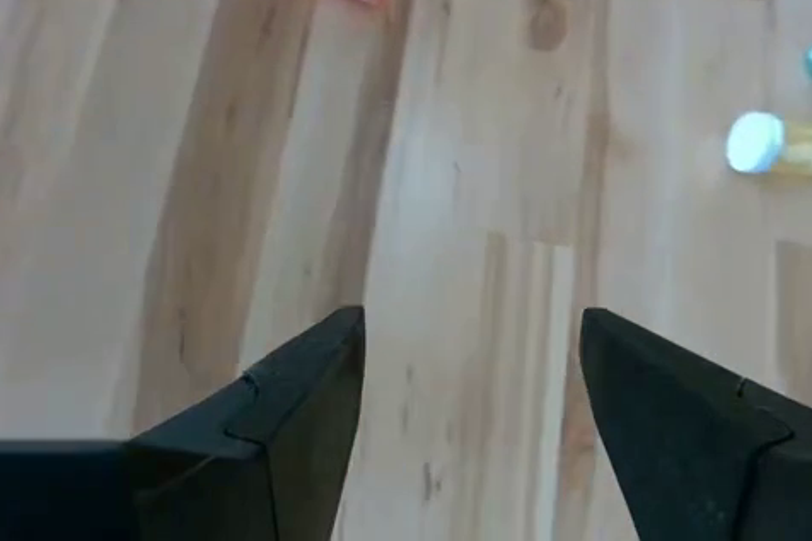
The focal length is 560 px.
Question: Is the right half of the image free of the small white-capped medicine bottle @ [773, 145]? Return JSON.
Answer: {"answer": "no"}

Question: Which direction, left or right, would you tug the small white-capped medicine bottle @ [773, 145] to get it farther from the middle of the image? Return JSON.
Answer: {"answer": "right"}

